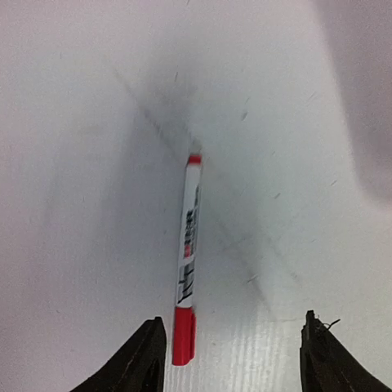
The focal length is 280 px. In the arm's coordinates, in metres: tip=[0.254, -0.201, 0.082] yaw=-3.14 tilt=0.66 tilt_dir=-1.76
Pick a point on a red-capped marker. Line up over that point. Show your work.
Red-capped marker: pixel (187, 260)
Going straight down, the gripper lands at: (218, 295)
Error right in the picture: about -0.020 m
Error up in the picture: about 0.023 m
Picture right, in the arm's axes = (cos(yaw), sin(yaw)) = (cos(-3.14), sin(-3.14)) = (-1.000, -0.002)
Picture up, in the arm's axes = (-sin(yaw), cos(yaw)) = (0.002, -1.000)
Move = error right * picture right + error up * picture up = -0.020 * (-1.000, -0.002) + 0.023 * (0.002, -1.000) = (0.020, -0.023) m
New position = tip + move = (0.254, -0.201) + (0.020, -0.023) = (0.274, -0.224) m
Length of the move = sqrt(0.020^2 + (-0.023)^2) = 0.030 m
Lined up before the move (within 0.02 m)? 0.030 >= 0.02, so no
